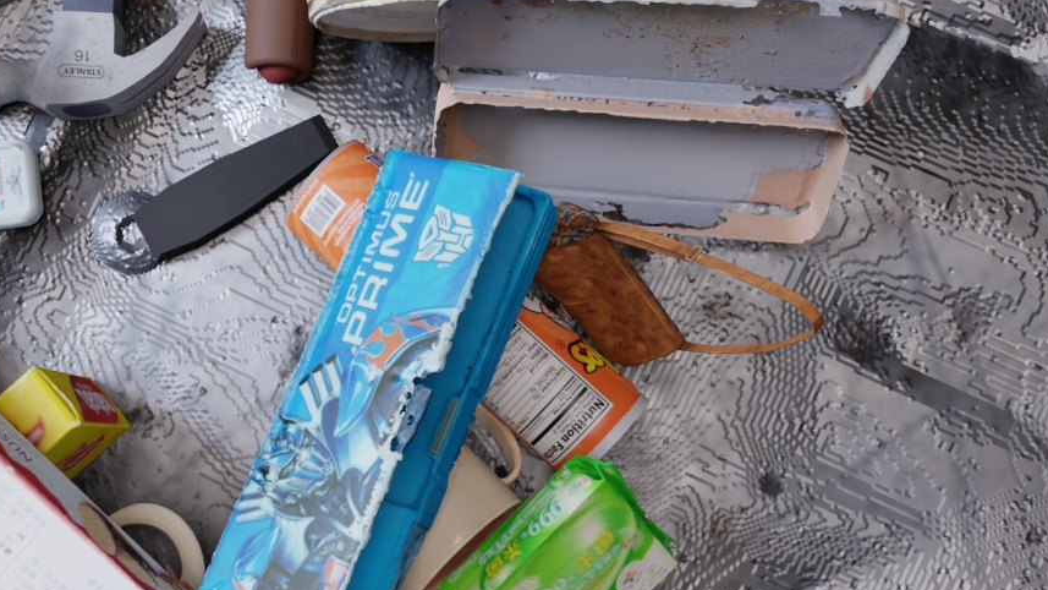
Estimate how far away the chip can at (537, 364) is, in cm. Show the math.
Opposite edges: (313, 172), (615, 445)
Actual size parallel to the image plane ~ 22.1 cm
Size in pixels = sqrt((615 - 313)**2 + (445 - 172)**2) = 407 px
Focal length ~ 1120 px
Depth = focal length * actual size / size in pixels = 1120 * 22.1 / 407 = 60.8 cm
